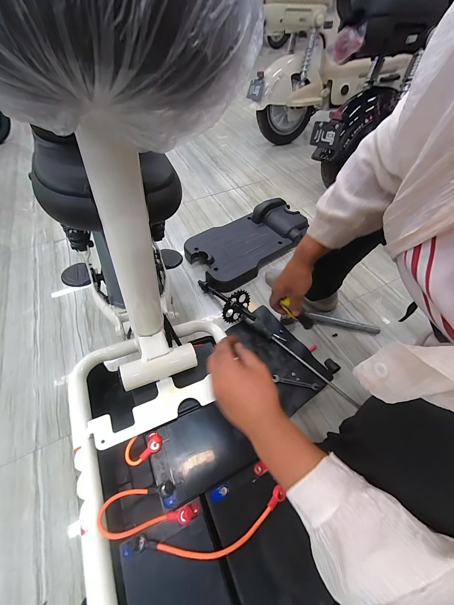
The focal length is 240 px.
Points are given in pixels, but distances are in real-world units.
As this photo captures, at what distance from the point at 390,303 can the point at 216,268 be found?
0.595 metres

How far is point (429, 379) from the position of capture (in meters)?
0.173

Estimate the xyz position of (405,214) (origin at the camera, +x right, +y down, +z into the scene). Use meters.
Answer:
(0.203, -0.100, 0.265)

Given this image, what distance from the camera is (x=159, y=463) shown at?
12.43 inches

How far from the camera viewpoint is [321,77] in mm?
1411

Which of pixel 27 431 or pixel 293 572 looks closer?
pixel 293 572

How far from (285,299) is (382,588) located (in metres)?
0.392

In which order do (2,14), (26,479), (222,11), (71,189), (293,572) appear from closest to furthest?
(2,14) < (222,11) < (71,189) < (293,572) < (26,479)

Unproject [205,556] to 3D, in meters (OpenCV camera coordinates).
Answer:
(-0.024, 0.283, 0.265)

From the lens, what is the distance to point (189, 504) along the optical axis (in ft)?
0.970

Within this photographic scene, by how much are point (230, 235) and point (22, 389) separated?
0.815m

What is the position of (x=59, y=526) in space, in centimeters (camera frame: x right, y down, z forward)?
(-33.9, 45.5, 48.5)

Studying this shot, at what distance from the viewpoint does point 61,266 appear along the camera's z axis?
898 millimetres

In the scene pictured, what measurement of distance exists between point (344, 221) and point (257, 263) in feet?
1.562

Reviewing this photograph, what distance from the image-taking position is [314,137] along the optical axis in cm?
99.7

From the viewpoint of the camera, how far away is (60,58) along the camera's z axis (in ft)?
0.311

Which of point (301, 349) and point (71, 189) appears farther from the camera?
point (301, 349)

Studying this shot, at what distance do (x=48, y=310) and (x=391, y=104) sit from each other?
1.493 meters

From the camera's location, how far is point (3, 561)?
1.528ft

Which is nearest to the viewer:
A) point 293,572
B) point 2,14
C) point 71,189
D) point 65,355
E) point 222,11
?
point 2,14

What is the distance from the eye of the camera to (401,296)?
2.596 feet

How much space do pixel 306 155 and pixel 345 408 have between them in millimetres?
1528

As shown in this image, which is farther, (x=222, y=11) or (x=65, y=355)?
(x=65, y=355)
